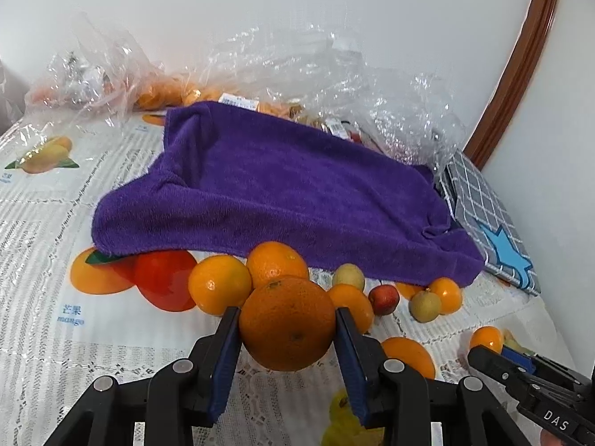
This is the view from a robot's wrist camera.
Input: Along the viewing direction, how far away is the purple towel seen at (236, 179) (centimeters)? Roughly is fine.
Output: 25 centimeters
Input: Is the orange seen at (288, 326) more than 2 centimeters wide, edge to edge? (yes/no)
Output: Yes
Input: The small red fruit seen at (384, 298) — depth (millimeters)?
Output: 183 millimeters
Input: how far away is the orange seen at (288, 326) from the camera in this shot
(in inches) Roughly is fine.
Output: 4 inches
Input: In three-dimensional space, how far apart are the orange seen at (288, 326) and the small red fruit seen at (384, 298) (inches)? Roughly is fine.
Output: 4 inches
